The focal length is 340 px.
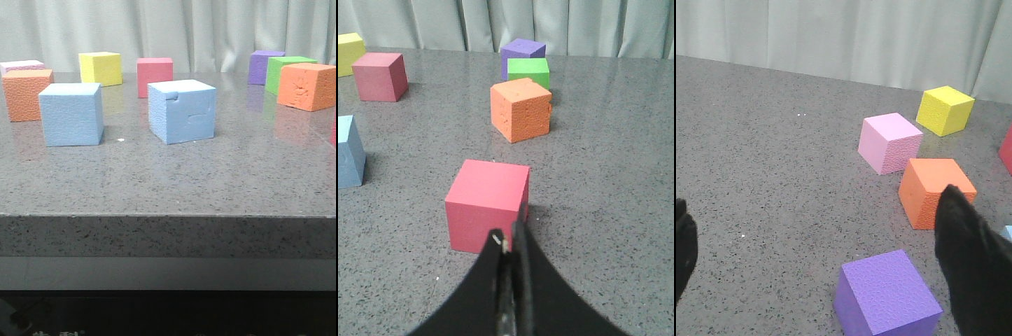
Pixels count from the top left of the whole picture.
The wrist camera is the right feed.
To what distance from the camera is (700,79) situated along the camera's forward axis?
656mm

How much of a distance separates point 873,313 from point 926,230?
0.580 feet

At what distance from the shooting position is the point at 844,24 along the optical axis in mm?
672

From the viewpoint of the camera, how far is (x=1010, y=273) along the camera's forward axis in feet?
0.244

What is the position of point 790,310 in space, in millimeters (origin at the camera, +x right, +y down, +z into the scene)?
(-48, 128, 315)

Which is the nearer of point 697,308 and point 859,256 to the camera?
point 697,308

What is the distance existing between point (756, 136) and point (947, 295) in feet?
1.124

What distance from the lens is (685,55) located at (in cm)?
74.1

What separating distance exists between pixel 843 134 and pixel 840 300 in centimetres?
31.0

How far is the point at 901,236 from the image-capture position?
403 millimetres

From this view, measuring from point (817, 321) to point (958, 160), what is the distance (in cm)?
34.1

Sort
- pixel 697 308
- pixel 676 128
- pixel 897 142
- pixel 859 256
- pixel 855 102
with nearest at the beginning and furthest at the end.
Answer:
pixel 697 308
pixel 859 256
pixel 897 142
pixel 676 128
pixel 855 102

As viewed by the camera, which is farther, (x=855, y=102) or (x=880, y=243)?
(x=855, y=102)

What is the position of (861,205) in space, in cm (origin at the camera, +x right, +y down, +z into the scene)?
(2.1, 4.7, 43.6)

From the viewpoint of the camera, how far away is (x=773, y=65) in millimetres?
735

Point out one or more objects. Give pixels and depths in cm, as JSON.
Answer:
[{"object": "purple cube", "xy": [887, 294], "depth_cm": 27.5}]

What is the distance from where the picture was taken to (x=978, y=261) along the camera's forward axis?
85mm

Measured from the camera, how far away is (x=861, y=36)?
2.246ft
